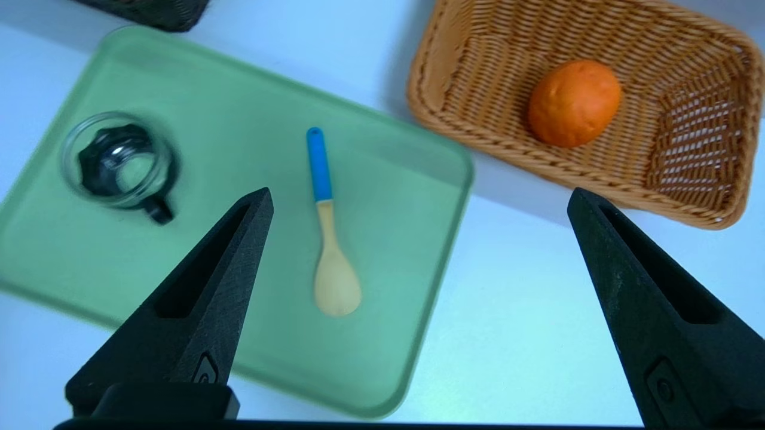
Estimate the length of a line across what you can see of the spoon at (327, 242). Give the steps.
Real size ≈ 17.1 cm
Opposite edges: (306, 138), (342, 316)
Apparent size = sqrt((342 - 306)^2 + (316 - 138)^2) = 182 px
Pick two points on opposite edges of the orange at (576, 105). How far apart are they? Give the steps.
Real size ≈ 6.9 cm
Opposite edges: (546, 75), (602, 131)
Apparent size = sqrt((602 - 546)^2 + (131 - 75)^2) = 79 px
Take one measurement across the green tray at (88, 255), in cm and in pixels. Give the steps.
Real size ≈ 38.8 cm
Opposite edges: (39, 144), (438, 289)
Apparent size = sqrt((438 - 39)^2 + (289 - 144)^2) = 425 px
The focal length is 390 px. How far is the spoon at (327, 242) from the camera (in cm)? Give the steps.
Depth = focal length * real size / apparent size = 390 * 17.1 / 182 = 36.6 cm
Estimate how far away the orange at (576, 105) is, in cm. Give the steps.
Depth = focal length * real size / apparent size = 390 * 6.9 / 79 = 34.1 cm
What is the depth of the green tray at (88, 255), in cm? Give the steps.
Depth = focal length * real size / apparent size = 390 * 38.8 / 425 = 35.6 cm
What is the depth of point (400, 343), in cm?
34.5
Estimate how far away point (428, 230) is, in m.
0.37
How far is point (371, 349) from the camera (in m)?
0.34
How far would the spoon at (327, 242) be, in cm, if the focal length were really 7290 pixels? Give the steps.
Depth = focal length * real size / apparent size = 7290 * 17.1 / 182 = 684.9 cm
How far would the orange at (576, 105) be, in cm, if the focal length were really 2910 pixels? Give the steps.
Depth = focal length * real size / apparent size = 2910 * 6.9 / 79 = 254.2 cm
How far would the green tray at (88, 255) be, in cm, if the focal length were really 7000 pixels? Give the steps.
Depth = focal length * real size / apparent size = 7000 * 38.8 / 425 = 639.1 cm
